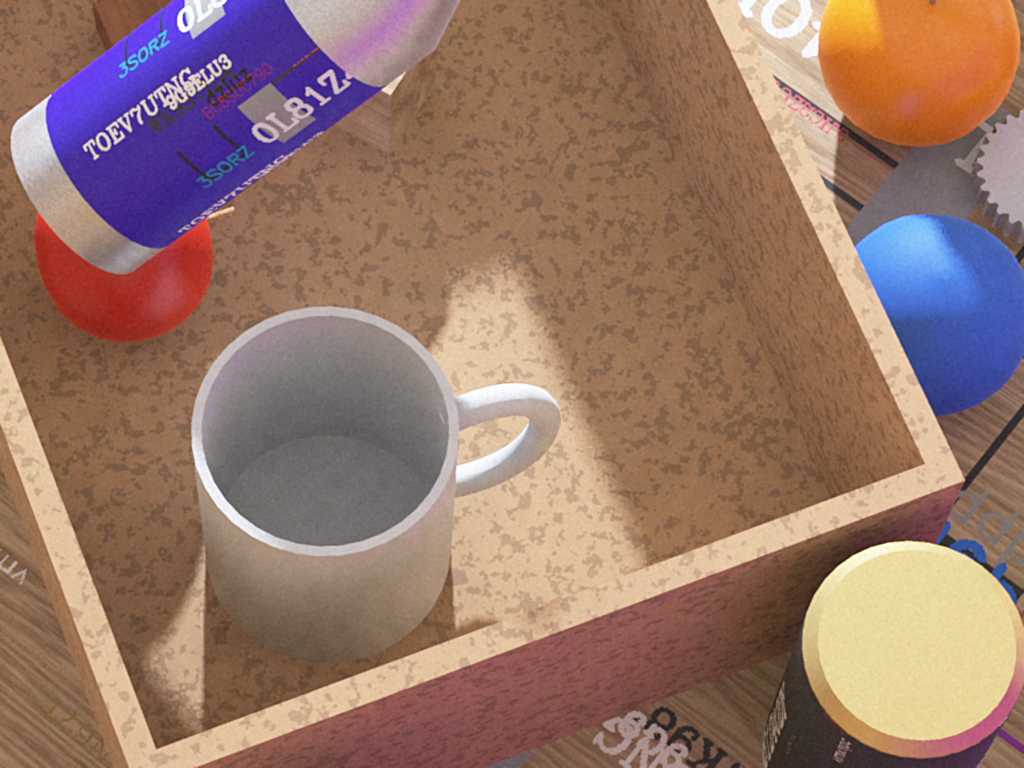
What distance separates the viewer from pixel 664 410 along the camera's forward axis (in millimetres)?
1182

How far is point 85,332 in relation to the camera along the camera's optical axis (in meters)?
1.184

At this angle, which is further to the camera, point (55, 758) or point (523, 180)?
point (523, 180)

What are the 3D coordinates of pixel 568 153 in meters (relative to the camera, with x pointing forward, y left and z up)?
(1.216, -0.019, 0.079)

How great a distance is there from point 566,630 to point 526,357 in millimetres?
176

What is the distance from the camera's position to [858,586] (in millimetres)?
1035

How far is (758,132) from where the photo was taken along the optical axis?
3.618ft

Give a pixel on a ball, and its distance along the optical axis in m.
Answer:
[949, 305], 1.132 m

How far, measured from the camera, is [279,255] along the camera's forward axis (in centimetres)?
119.7

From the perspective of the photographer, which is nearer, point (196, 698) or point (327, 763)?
point (327, 763)

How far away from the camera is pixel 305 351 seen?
43.29 inches

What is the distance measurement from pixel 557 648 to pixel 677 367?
0.562 feet

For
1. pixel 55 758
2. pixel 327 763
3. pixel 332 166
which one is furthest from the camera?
pixel 332 166

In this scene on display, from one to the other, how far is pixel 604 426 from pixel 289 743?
20.2 centimetres

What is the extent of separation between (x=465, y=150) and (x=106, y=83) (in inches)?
7.00

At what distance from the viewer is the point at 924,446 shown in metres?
1.055

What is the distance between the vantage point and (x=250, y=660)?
1.143 meters

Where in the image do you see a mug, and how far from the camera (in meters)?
(340, 473), 1.164 meters

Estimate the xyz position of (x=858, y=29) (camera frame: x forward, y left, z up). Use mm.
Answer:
(1180, -115, 118)
